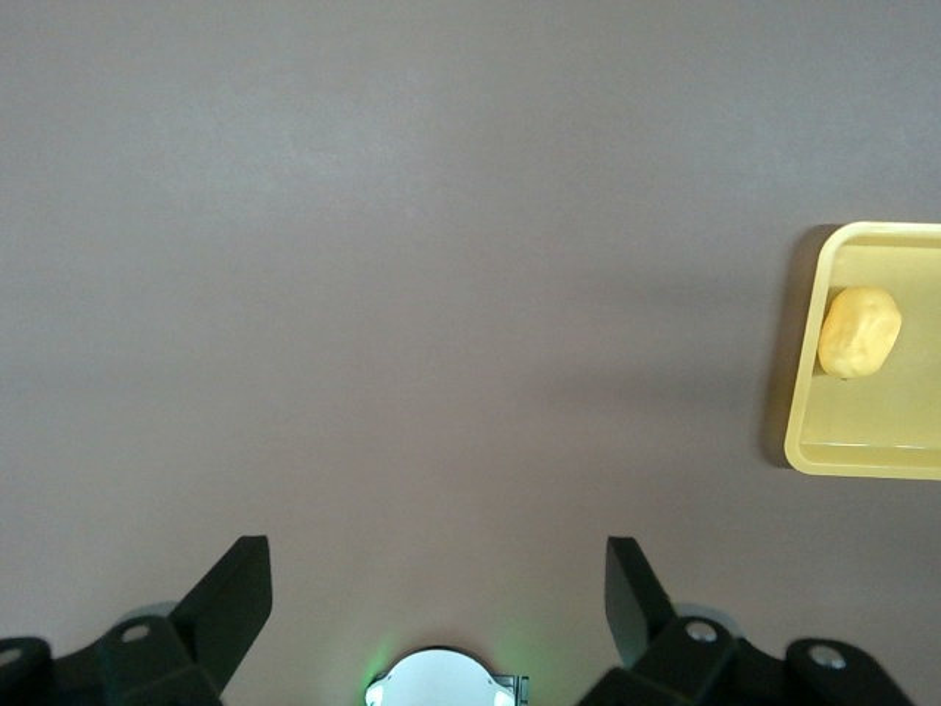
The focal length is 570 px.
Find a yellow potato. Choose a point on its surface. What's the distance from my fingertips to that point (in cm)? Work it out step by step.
Where the fingertips would meet: at (439, 574), depth ≈ 16.4 cm
Yellow potato: at (860, 330), depth ≈ 52.9 cm
Forward = object depth − fingertip depth = 52.9 − 16.4 = 36.5 cm
Right of the fingertips ≈ 37.2 cm
Down from the fingertips ≈ -8.9 cm
Straight-line distance = √(forward² + right² + down²) = √(36.5² + 37.2² + (-8.9)²) = 52.9 cm
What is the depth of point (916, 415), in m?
0.592
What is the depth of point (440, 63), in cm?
52.7
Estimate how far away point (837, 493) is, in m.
0.615
